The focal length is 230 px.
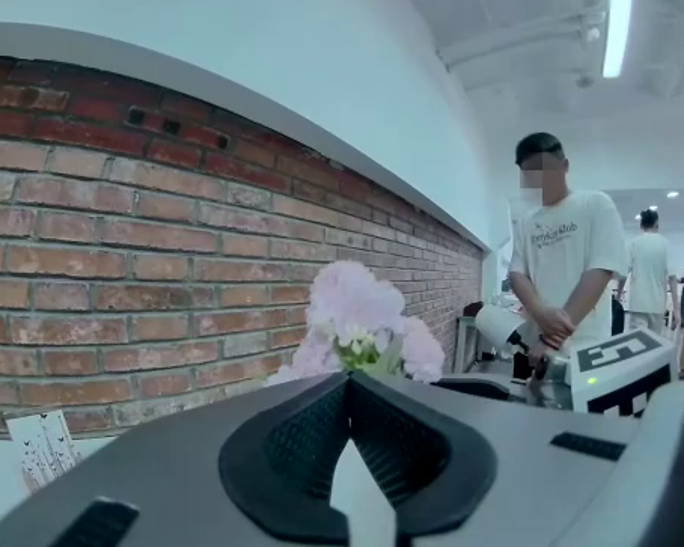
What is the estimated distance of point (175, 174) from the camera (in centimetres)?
37.0

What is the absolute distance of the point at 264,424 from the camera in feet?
0.215

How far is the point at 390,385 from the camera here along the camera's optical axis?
9.4 centimetres

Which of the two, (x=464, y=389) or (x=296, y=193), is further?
(x=296, y=193)

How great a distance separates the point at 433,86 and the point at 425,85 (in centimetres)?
15.1

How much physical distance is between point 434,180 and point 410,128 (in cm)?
27.2

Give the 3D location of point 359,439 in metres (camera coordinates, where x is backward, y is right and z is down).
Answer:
(-0.096, 0.008, 0.080)

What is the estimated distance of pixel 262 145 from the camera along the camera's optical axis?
50.2 centimetres

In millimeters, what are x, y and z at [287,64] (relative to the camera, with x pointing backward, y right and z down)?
(-372, -120, -444)

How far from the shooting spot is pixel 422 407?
0.241ft

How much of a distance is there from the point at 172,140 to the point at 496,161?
3475 millimetres

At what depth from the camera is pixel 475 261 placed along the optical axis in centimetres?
223.7

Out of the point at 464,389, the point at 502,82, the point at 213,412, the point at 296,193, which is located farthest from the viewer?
the point at 502,82

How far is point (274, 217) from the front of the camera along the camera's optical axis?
54.3cm

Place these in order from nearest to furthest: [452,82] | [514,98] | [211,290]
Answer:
[211,290] < [452,82] < [514,98]

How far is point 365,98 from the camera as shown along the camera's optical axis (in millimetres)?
568

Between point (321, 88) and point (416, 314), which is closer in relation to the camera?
point (321, 88)

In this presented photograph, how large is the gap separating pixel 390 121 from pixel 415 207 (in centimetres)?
50.9

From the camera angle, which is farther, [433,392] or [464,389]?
[464,389]

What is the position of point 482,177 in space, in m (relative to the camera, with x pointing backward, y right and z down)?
(-1.943, 1.407, -0.967)

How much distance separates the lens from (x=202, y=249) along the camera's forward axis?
42.2 centimetres

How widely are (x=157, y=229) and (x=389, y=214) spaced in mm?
799

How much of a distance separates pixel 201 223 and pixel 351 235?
46.3 centimetres
